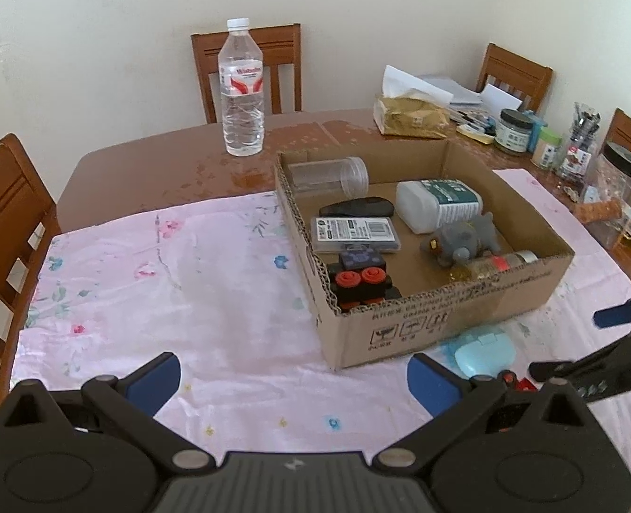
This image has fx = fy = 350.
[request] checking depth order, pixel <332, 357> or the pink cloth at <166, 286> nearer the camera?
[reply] pixel <332, 357>
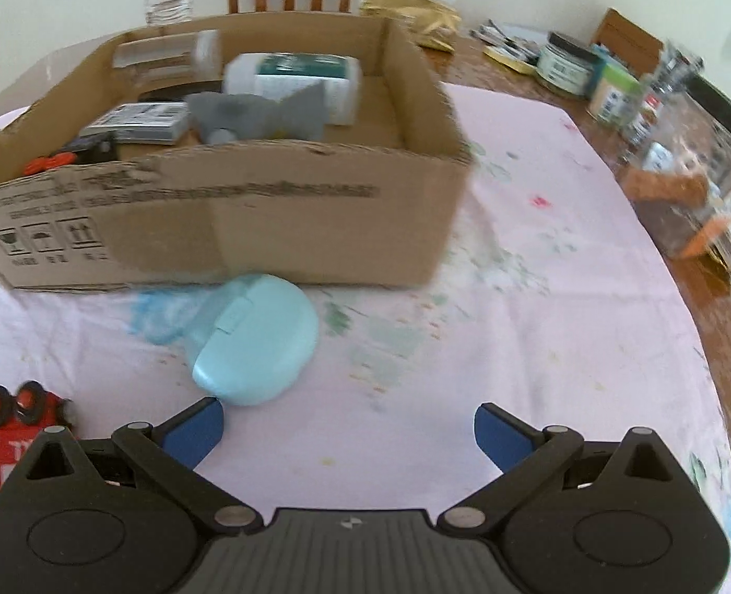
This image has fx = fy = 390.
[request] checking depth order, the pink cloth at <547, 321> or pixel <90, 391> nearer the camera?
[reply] pixel <90, 391>
